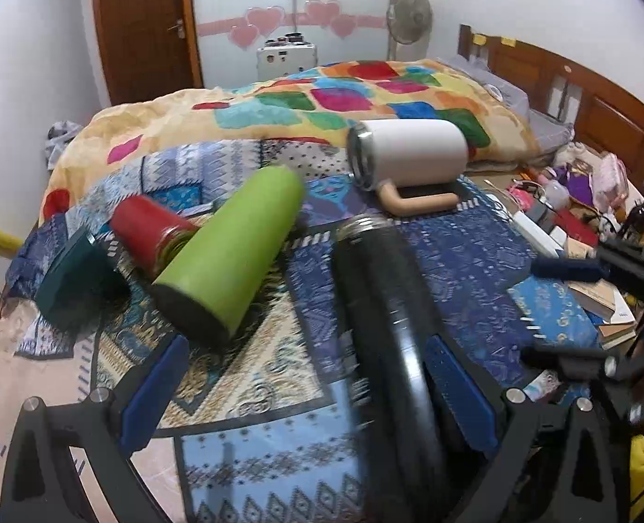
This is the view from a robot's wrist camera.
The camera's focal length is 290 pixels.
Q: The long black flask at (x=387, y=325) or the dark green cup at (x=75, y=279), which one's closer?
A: the long black flask
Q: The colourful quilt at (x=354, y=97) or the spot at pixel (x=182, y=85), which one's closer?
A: the colourful quilt at (x=354, y=97)
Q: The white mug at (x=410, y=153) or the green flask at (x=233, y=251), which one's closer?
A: the green flask
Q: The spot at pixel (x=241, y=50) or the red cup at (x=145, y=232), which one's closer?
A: the red cup at (x=145, y=232)
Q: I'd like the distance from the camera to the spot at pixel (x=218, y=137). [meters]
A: 0.473m
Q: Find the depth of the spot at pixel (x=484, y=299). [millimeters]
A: 217mm
